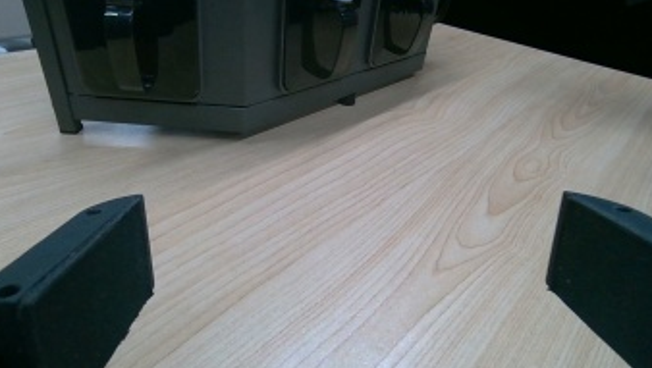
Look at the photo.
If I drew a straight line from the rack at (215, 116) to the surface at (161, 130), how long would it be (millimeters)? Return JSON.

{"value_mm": 50}

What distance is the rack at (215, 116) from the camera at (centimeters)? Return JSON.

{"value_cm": 29}

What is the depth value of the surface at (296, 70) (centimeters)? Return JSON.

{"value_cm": 30}

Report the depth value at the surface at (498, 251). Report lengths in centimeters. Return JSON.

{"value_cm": 23}

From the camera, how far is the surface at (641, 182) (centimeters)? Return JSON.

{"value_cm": 32}

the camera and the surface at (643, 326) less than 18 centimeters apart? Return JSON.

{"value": true}

